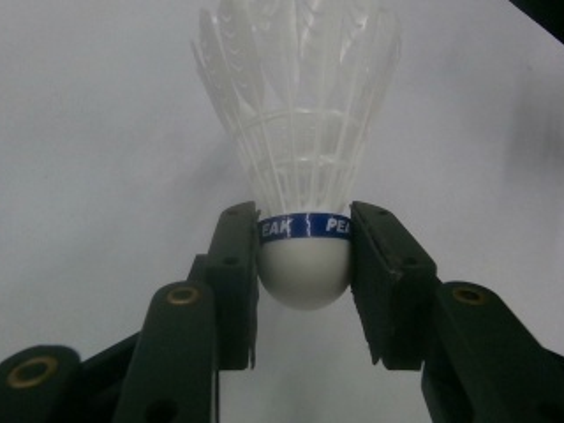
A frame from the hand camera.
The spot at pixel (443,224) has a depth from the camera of 206 mm.
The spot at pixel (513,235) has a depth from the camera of 225 mm.
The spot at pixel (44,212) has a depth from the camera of 127 mm.
